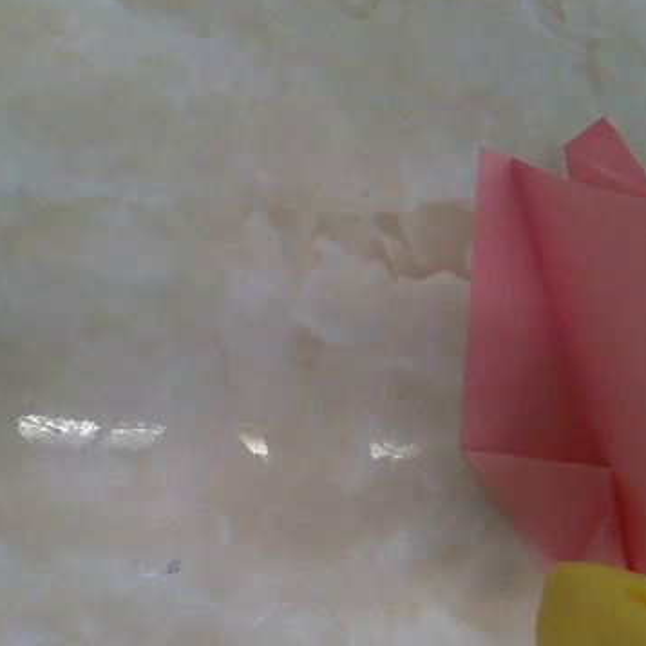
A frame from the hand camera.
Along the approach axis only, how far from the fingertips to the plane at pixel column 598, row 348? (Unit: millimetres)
139 millimetres
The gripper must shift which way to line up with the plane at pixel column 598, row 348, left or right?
right
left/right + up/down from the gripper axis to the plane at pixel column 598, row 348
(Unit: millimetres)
115 millimetres to the right; 35 millimetres down
